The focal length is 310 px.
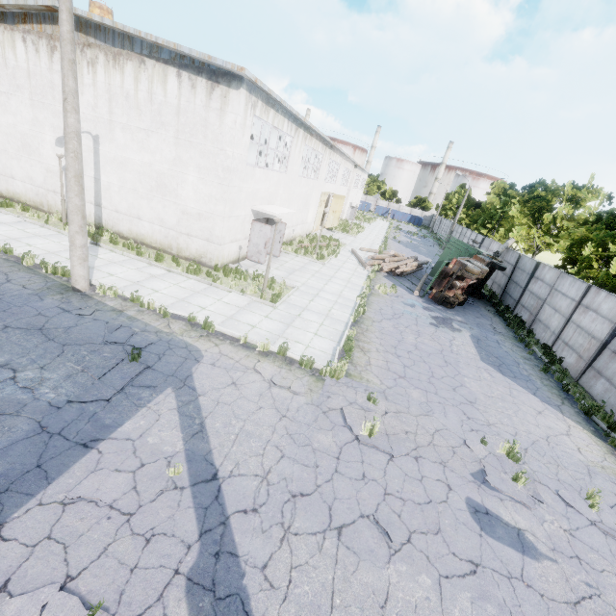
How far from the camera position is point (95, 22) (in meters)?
12.6

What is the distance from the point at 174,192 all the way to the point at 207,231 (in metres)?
2.29

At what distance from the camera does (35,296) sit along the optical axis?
9258 mm

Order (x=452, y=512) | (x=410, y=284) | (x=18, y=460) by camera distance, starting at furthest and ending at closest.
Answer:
1. (x=410, y=284)
2. (x=452, y=512)
3. (x=18, y=460)

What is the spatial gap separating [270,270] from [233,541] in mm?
13495

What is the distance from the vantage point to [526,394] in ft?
36.5

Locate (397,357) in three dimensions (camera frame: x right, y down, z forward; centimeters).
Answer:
(330, 182, 1130)

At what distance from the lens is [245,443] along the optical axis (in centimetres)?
632

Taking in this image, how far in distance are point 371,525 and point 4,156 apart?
76.5ft

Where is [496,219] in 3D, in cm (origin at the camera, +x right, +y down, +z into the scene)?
(2194, -1027, 3591)

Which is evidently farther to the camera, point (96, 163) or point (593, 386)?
point (96, 163)

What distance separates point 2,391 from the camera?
6059mm

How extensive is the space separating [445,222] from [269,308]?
56637mm

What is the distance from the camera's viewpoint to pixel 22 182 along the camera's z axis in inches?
645

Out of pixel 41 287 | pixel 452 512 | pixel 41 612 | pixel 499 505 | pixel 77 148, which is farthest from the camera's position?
pixel 41 287

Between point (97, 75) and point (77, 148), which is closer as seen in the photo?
point (77, 148)

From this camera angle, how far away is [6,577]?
3.73 meters

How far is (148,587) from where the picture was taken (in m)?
3.96

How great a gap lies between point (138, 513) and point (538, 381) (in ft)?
46.1

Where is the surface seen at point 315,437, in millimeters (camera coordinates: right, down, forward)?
(162, 2901, 6902)

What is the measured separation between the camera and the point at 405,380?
393 inches

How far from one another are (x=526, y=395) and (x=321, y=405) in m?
8.16

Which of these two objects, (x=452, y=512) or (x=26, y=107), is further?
(x=26, y=107)
